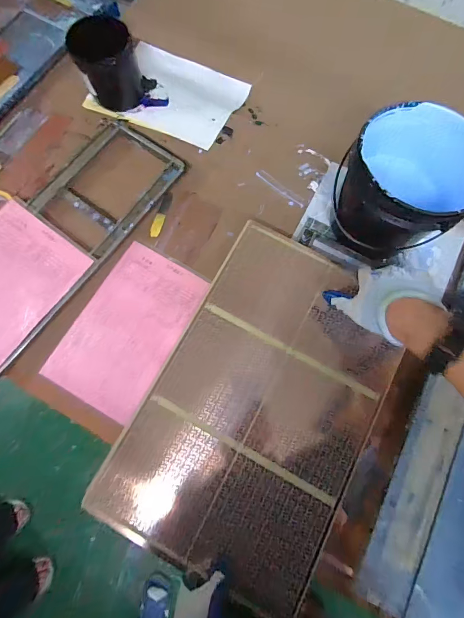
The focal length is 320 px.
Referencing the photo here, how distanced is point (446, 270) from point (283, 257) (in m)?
0.332

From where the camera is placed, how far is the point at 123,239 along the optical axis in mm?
617

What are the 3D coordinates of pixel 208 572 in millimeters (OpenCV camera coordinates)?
(-31, 363, 453)

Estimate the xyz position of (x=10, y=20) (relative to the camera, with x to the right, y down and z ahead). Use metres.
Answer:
(-0.519, -0.679, 0.731)

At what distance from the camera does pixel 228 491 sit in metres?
0.486

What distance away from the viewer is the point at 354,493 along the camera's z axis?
54.0cm

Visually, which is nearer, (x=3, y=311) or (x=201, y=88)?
(x=3, y=311)

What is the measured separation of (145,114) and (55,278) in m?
0.419

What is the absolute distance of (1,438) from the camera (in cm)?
57.1

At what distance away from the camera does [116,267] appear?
0.616m

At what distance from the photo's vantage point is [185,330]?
54.4cm

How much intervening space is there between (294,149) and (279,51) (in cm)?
24.2

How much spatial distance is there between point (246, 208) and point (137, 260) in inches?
9.57

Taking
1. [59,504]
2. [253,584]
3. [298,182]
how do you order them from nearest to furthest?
[253,584] < [59,504] < [298,182]

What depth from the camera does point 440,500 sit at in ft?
1.626

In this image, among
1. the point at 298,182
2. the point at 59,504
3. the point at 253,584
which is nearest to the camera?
the point at 253,584

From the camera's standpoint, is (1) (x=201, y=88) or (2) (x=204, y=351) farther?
(1) (x=201, y=88)

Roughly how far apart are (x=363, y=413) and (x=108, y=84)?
838 mm

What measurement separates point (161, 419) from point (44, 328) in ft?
0.919

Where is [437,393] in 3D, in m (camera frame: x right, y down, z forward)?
(0.339, 0.138, 0.519)

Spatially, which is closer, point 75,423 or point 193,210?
point 75,423

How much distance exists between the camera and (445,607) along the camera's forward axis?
0.464 metres

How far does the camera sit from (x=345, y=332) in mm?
533
